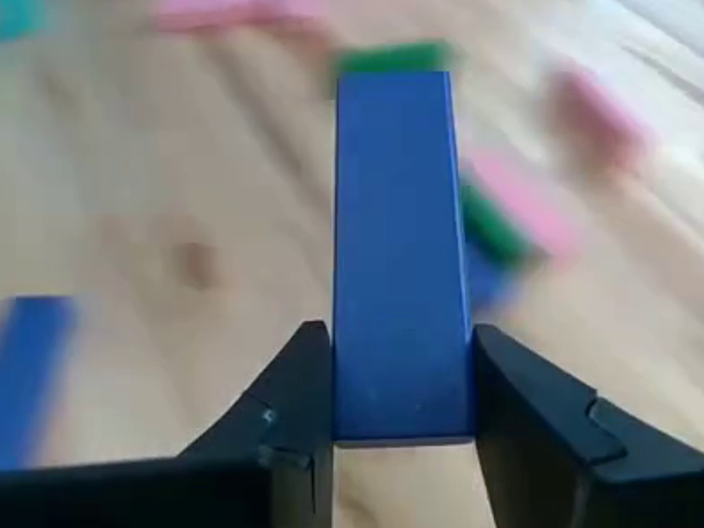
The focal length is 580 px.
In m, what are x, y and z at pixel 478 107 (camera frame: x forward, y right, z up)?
(0.358, 0.080, 0.098)

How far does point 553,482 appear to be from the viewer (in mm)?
69

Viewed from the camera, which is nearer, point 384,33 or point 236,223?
point 236,223

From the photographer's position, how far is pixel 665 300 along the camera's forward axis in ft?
0.901

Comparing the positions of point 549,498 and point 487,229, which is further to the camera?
point 487,229

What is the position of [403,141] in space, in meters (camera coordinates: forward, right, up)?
(0.113, 0.010, 0.024)

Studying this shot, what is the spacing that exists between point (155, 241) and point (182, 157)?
0.060 metres

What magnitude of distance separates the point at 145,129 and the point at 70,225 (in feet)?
0.253

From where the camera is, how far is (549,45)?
0.402 m

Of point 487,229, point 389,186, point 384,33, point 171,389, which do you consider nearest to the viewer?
point 389,186

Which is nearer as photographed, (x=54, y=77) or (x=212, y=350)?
(x=212, y=350)

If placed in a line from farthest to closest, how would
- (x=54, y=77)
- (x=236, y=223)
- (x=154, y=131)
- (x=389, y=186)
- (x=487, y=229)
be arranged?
(x=54, y=77)
(x=154, y=131)
(x=236, y=223)
(x=487, y=229)
(x=389, y=186)

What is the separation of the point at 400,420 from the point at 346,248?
32 mm

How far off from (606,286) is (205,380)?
7.58 inches

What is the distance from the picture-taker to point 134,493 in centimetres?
3.7

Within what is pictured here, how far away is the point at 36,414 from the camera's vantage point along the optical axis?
0.750 ft

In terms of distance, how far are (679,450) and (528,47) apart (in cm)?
38.9

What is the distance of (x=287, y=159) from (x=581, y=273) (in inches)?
6.64

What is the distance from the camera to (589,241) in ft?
0.972

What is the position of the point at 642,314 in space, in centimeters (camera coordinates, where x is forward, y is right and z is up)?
(27.0, 13.8, -2.4)

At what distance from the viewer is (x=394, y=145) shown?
0.371 feet

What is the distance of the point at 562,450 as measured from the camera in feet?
0.215

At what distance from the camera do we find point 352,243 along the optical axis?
0.107m
